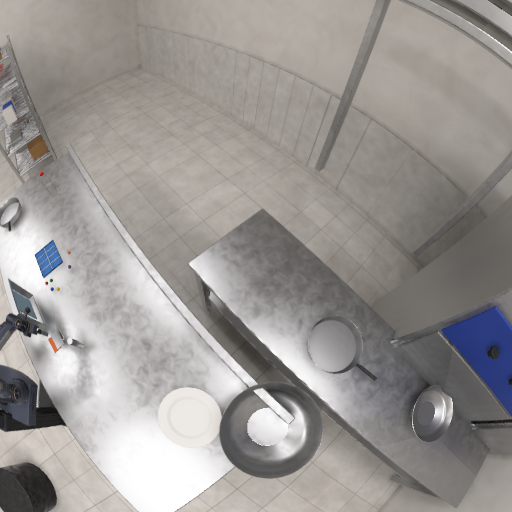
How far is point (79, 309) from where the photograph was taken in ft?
4.10

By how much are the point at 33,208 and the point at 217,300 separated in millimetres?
1695

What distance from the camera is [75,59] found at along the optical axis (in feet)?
10.51

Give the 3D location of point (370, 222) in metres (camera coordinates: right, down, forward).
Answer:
(1.396, -0.408, 2.946)

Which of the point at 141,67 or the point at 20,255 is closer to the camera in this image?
the point at 20,255

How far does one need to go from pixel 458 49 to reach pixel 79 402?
3.47 metres

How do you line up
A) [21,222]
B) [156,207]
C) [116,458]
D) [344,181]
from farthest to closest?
1. [344,181]
2. [156,207]
3. [21,222]
4. [116,458]

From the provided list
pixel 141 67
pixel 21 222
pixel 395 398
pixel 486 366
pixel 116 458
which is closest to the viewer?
pixel 486 366

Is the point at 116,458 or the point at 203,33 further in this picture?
the point at 203,33

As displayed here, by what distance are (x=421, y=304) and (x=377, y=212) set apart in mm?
1754

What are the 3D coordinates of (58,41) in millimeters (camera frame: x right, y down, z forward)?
(-3684, -4001, 2627)

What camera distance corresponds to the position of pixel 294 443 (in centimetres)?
104.8

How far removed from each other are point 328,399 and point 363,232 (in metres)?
2.15

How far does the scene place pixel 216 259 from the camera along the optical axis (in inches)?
58.46

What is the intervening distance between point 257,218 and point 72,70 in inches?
210.67

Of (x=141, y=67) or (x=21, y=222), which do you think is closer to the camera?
(x=21, y=222)

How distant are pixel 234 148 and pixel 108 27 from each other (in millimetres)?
4110

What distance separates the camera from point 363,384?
4.039ft

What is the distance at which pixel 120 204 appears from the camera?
8.706 ft

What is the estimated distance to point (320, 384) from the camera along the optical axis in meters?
1.22

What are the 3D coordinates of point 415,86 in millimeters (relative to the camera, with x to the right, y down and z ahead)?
(1386, -1473, 1622)

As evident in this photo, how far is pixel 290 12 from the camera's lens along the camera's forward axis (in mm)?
1863

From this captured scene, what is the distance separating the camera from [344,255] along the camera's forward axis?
2.67 meters
